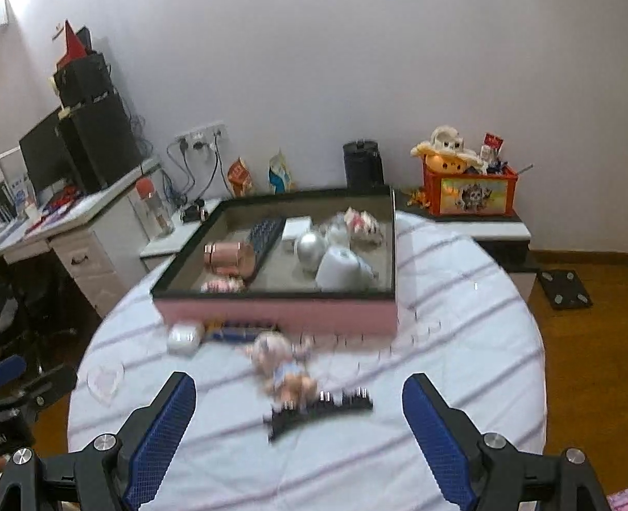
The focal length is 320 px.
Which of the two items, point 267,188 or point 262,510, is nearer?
point 262,510

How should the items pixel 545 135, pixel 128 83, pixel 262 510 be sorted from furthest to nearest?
1. pixel 128 83
2. pixel 545 135
3. pixel 262 510

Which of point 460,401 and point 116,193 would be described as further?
point 116,193

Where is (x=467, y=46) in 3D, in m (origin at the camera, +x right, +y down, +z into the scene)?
(0.566, -0.786, 0.887)

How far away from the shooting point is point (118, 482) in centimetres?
5.2

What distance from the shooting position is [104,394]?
0.942 feet

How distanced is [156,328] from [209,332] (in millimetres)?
93

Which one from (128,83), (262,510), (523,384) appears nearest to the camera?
(262,510)

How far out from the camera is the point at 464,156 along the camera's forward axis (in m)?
0.900

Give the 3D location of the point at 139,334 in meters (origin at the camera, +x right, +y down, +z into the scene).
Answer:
(-0.228, 0.098, 0.364)

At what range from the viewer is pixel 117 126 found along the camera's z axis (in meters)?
1.081

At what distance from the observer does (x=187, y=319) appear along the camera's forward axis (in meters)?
0.352

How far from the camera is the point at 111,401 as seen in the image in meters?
0.278

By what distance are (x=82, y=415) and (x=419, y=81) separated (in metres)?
1.299

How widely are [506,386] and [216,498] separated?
10.37 inches

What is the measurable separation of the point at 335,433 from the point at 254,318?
149mm

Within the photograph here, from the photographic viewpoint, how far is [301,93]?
1110mm

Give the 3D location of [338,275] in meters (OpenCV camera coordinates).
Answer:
(0.025, 0.020, 0.325)

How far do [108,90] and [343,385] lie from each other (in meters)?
1.424

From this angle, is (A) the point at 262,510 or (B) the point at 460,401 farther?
(B) the point at 460,401

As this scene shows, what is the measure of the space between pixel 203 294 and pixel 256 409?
135 mm

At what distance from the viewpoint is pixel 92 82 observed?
91.4 cm

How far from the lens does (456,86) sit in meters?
0.991
